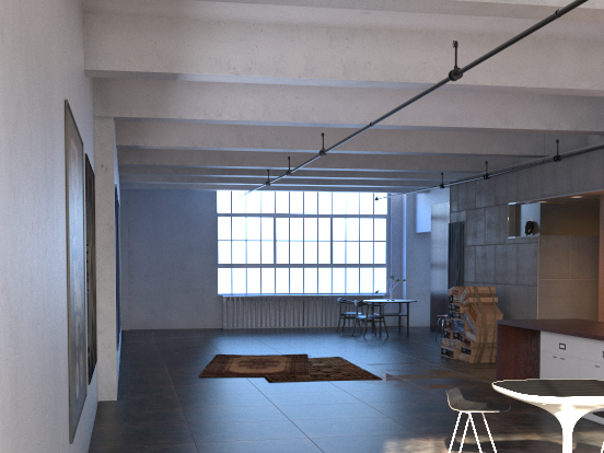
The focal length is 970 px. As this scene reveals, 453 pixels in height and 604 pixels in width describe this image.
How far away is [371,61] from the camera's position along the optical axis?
31.4 feet

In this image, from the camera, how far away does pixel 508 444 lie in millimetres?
8878

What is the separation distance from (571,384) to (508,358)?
21.9 ft

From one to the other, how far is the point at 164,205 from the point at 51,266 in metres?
20.4

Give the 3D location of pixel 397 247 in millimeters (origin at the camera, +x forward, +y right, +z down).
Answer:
(26086, 2577, 581)

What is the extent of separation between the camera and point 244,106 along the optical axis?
12.3 m

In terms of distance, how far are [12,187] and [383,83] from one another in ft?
22.6

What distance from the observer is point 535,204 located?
15885 mm

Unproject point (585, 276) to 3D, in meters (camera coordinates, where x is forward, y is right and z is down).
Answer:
(15.59, 4.61, 0.81)

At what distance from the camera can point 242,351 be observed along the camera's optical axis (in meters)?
18.5

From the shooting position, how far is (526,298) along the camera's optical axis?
1586cm

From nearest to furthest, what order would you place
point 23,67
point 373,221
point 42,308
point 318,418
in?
point 23,67
point 42,308
point 318,418
point 373,221

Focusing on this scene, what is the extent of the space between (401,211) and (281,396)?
569 inches

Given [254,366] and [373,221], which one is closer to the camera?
[254,366]

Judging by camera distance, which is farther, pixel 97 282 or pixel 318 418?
pixel 97 282

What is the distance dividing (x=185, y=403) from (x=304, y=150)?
5.23m

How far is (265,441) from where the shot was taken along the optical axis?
911 cm

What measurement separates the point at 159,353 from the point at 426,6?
40.7 ft

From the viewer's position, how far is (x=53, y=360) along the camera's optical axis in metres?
4.74

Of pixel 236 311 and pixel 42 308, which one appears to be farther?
pixel 236 311

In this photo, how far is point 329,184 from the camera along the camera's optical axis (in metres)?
22.2

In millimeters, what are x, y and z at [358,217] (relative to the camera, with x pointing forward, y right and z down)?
(26033, 1508, -237)

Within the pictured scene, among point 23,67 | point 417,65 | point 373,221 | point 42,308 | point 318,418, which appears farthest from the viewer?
point 373,221
